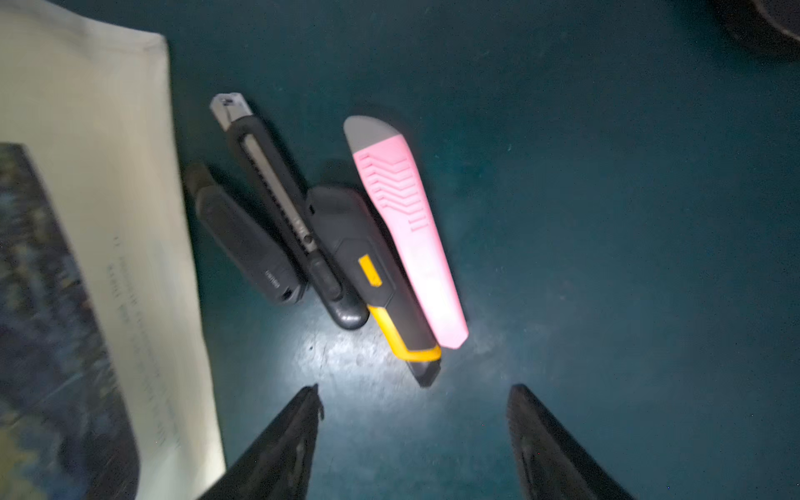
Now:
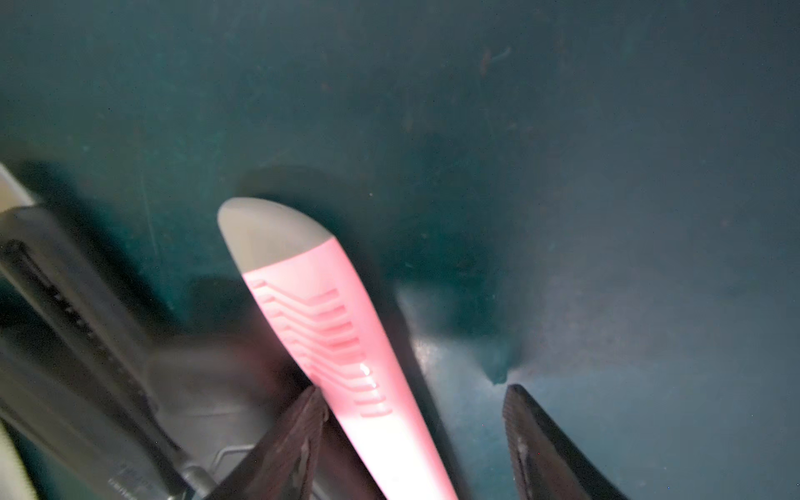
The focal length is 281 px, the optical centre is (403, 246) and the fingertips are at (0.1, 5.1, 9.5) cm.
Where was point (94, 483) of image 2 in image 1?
[254, 275]
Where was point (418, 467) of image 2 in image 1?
[436, 260]
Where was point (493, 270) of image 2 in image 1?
[480, 161]
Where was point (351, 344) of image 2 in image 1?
[411, 187]
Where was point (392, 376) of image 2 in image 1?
[426, 209]
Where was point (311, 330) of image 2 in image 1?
[391, 180]
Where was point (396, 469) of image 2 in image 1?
[425, 259]
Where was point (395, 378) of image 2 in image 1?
[428, 210]
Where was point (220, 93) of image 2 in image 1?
[353, 65]
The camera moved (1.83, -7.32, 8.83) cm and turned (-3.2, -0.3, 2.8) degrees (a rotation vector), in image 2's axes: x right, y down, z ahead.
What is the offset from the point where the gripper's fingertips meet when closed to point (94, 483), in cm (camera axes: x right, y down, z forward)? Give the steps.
In image 1: (254, 275)
Lens distortion: small
Corrected for the turn = (254, 275) rotated by (3.2, 0.3, -2.8) degrees = (258, 266)
Shift in y = 266 - 483 = -217 px
Pixels from centre = 266 - 246 = 20 px
Depth = (focal length * move down - pixels from centre * move ahead) / shift = (281 * (-7.32) - 20 * 8.83) / (-217) = (-2056.92 - 176.6) / (-217) = -2233.52 / (-217) = 10.3 cm
Right of the camera ≈ -11.4 cm
Down from the camera ≈ 8.1 cm
Offset = (right, down, depth) - fingertips = (-11.4, 8.1, 10.3) - (0.1, 5.1, 9.5) = (-11.5, 3.0, 0.8) cm
Would closing now pinch that exact spot? no
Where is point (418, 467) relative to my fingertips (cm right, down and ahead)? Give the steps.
In image 1: (436, 260)
Lens distortion: small
Corrected for the turn = (436, 260) rotated by (3.2, 0.3, -2.8) degrees = (438, 243)
Shift in y = 243 - 467 = -224 px
Pixels from centre = 243 - 246 = -3 px
Depth = (focal length * move down - pixels from centre * move ahead) / shift = (281 * (-7.32) - (-3) * 8.83) / (-224) = (-2056.92 - (-26.49)) / (-224) = -2030.43 / (-224) = 9.1 cm
Right of the camera ≈ 0.5 cm
Down from the camera ≈ 6.7 cm
Offset = (right, down, depth) - fingertips = (0.5, 6.7, 9.1) - (0.1, 5.1, 9.5) = (0.4, 1.6, -0.4) cm
Would closing now pinch that exact spot? maybe
